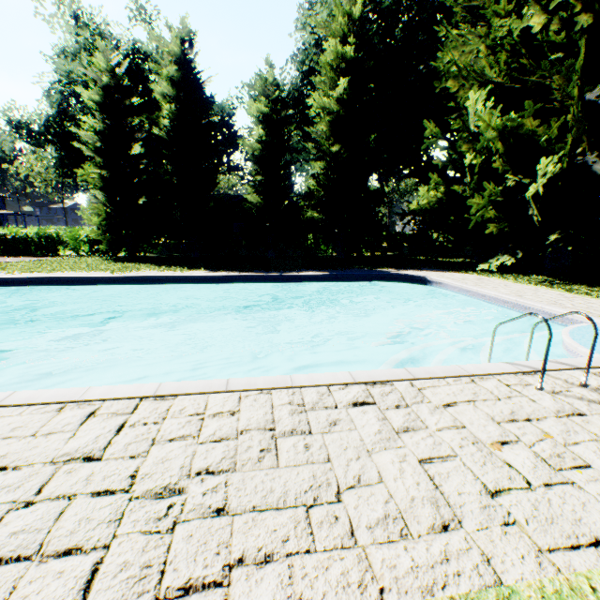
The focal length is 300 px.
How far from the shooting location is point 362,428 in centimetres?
307

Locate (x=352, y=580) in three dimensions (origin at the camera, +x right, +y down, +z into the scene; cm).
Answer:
(30, 163, 174)

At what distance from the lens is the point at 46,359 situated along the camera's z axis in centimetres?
1115

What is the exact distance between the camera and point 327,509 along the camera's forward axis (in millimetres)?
2178

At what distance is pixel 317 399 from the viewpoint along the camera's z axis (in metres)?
3.59

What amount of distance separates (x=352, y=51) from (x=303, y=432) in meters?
22.3

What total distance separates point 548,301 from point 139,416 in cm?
1090

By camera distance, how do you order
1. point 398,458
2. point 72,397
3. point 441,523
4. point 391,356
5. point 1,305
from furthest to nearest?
1. point 1,305
2. point 391,356
3. point 72,397
4. point 398,458
5. point 441,523

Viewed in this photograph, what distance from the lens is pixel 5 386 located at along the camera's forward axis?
30.2 ft

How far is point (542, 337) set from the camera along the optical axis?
282 inches

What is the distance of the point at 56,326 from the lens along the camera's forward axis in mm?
12695

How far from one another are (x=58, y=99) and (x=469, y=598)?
133ft

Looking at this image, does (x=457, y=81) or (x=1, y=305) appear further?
(x=457, y=81)

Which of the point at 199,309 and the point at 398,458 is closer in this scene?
the point at 398,458

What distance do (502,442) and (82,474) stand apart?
3771mm

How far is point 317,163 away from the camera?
20.8 meters

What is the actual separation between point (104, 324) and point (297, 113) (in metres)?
26.9

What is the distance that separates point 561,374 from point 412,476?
3390mm

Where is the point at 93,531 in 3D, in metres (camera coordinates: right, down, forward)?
(-1.38, 1.54, 2.00)

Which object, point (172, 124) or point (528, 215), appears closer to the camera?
point (528, 215)

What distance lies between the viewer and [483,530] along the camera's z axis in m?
2.04

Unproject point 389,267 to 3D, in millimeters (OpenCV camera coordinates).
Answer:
(4976, -1797, 16672)

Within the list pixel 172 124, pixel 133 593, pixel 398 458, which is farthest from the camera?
pixel 172 124
